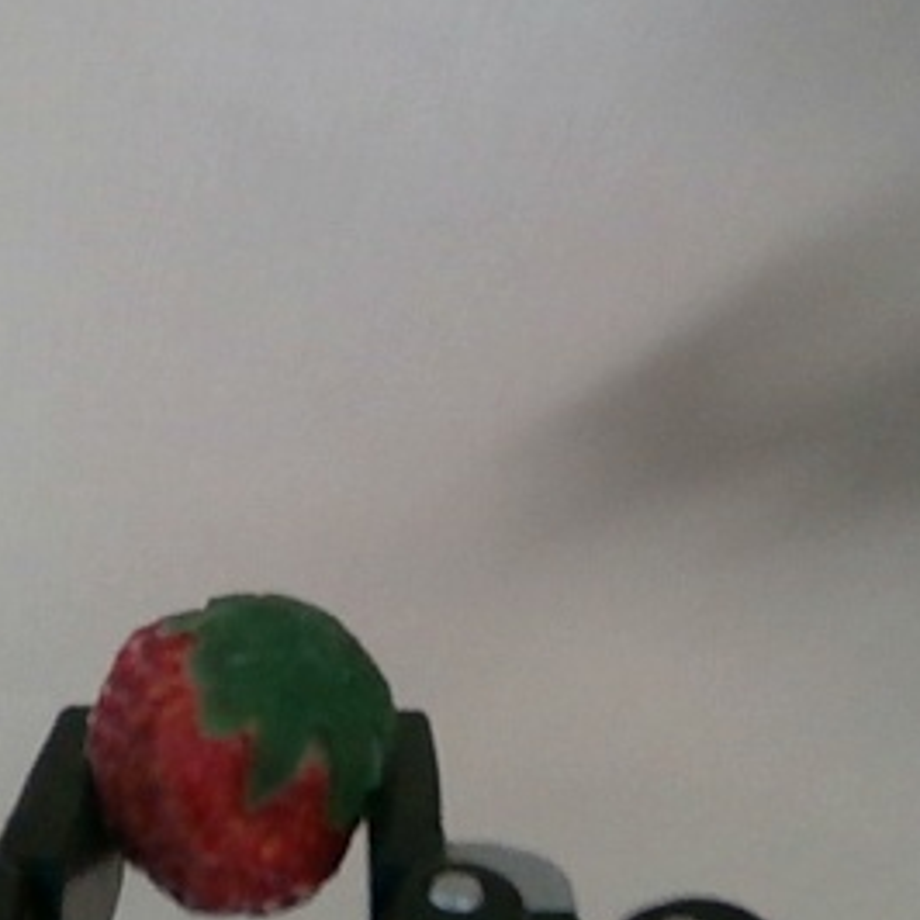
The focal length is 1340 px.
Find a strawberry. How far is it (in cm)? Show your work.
Pixel: (240, 721)
Endpoints: (168, 890), (301, 602)
Size in the image = √((301 - 168)² + (890 - 602)²) = 317 px
Real size ≈ 3.3 cm
Depth = focal length × real size / size in the image = 1340 × 3.3 / 317 = 13.9 cm
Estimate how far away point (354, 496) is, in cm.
25.4
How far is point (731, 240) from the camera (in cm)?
21.2
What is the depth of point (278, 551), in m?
0.27
